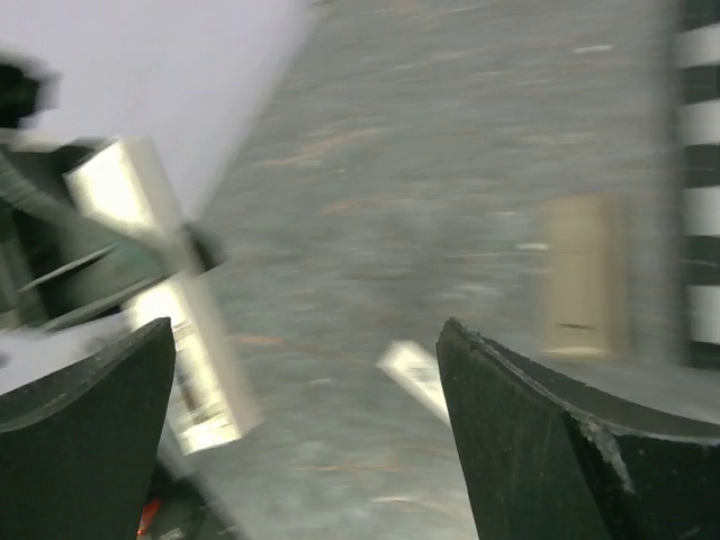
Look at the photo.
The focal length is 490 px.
Out of the point at <564, 145> and the point at <183, 197>, closest to the camera is the point at <564, 145>.
Compared with the point at <14, 106>, the point at <290, 183> is farther from the lens by 376 millimetres.
Depth-wise, the point at <518, 252> exceeds the point at <461, 495> by 58 millimetres.
Looking through the camera, the point at <628, 216> is about 384 millimetres away.
